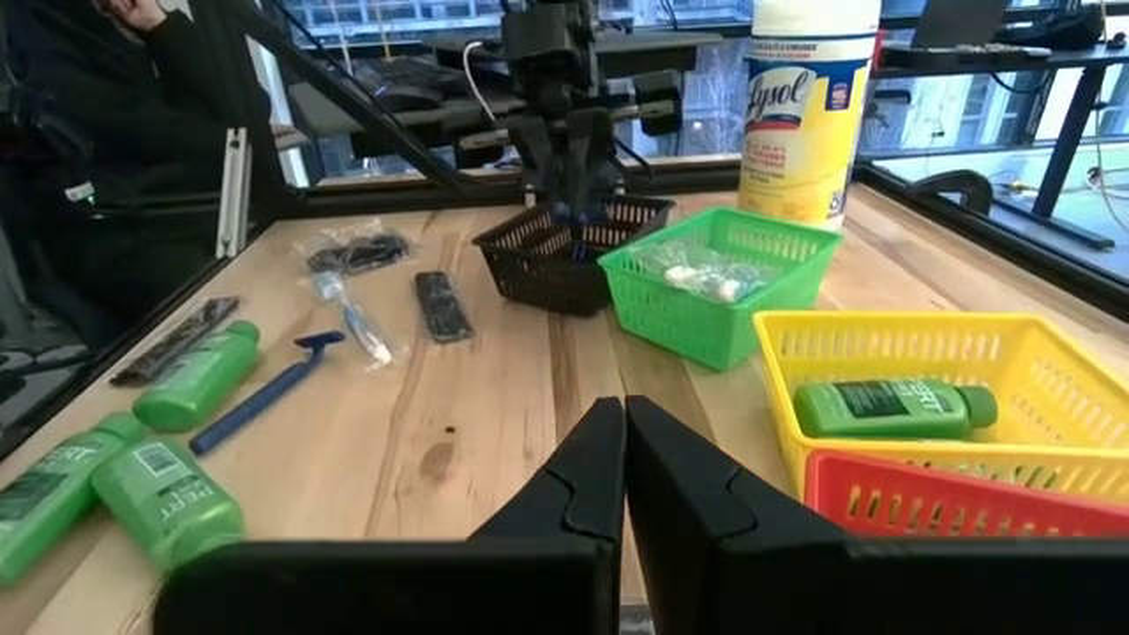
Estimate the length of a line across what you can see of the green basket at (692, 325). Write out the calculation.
Physical span: about 17.0 cm
Edge pixels: (626, 328), (840, 237)
Span in pixels = sqrt((840 - 626)^2 + (328 - 237)^2) = 233 px
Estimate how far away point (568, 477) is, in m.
0.072
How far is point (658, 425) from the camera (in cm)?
9.0
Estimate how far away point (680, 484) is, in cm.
7.0
